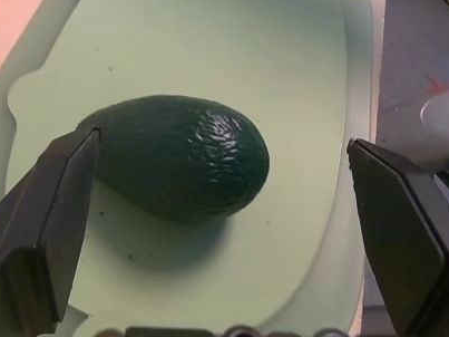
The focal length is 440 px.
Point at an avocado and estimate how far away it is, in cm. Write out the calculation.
Location: (178, 154)
Endpoints: (173, 95), (173, 222)
Span in pixels = 222 - 95 = 127 px
True span ~ 5.5 cm
Depth = focal length * true span / span in pixels = 440 * 5.5 / 127 = 19.1 cm
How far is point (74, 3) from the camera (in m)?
0.297
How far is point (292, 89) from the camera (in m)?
0.279
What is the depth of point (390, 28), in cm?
172.6
